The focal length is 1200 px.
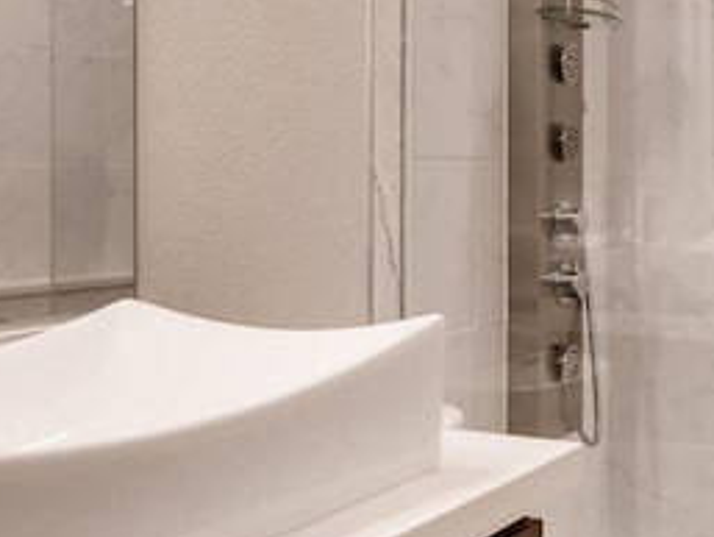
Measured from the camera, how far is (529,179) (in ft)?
6.54

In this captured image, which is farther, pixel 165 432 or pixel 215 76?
pixel 215 76

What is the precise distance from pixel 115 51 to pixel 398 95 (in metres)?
0.40

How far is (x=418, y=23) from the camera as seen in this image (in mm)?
1742

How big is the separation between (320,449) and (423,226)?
0.80 m

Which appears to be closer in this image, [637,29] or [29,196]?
[29,196]

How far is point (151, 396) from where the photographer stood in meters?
1.32

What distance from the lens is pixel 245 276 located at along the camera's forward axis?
1705 mm

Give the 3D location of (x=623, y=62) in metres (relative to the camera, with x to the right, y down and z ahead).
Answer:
(0.45, -0.35, 1.98)

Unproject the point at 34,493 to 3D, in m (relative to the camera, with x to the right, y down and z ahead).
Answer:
(-0.19, 0.13, 0.77)

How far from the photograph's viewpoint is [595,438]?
209 centimetres

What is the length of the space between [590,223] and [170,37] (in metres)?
0.77

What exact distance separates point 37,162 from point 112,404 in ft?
1.39

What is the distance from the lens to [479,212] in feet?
6.34

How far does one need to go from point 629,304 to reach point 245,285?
0.71m

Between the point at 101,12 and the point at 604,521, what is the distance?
121 centimetres

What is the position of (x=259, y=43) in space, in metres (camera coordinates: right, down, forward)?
(-0.13, -0.31, 1.67)

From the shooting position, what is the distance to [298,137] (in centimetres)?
167

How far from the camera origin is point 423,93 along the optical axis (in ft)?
5.79

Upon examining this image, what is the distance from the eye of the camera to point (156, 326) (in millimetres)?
1408

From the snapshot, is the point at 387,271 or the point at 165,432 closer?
the point at 165,432

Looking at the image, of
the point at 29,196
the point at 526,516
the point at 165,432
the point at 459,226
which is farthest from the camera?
the point at 459,226

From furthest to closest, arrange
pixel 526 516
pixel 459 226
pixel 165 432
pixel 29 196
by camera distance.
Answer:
1. pixel 459 226
2. pixel 29 196
3. pixel 526 516
4. pixel 165 432
